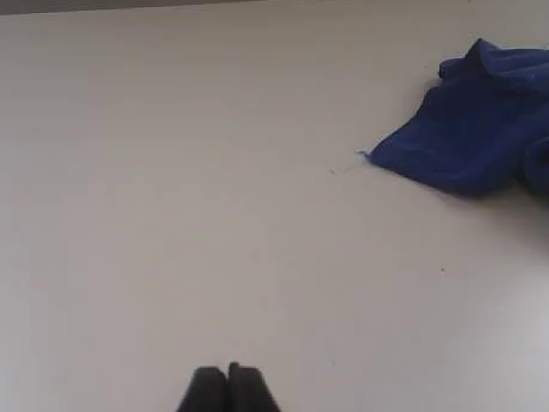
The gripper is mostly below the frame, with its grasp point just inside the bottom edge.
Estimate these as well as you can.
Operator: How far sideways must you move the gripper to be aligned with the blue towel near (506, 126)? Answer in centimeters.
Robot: 19.4cm right
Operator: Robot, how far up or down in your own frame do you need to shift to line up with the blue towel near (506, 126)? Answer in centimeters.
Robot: 1.1cm up
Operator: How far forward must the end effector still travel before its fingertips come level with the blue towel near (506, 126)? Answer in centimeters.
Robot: 30.5cm
